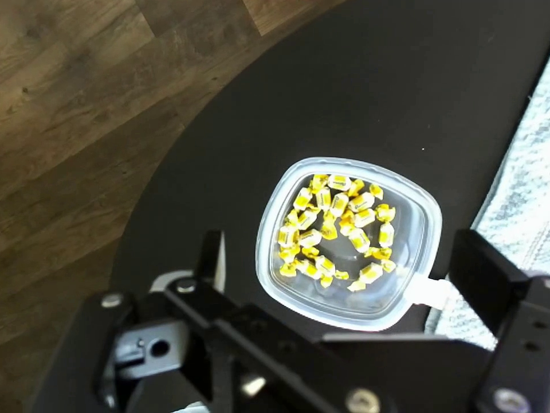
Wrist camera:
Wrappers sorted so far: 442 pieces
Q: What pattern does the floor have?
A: The floor has a brown wood-grain plank pattern.
Q: which one closer to camera, the spot @ (430, 292) or the surface at (54, 189)?
A: the spot @ (430, 292)
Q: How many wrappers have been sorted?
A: So far, 442 pieces have been sorted.
Q: I need to know which of the surface at (420, 347) and the surface at (274, 250) is farther from the camera.
A: the surface at (274, 250)
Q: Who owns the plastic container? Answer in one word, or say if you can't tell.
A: Can't tell.
Q: Which sits in front relative to the camera, the bowl @ (266, 238) or the surface at (3, 283)?
A: the bowl @ (266, 238)
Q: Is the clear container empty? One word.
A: No
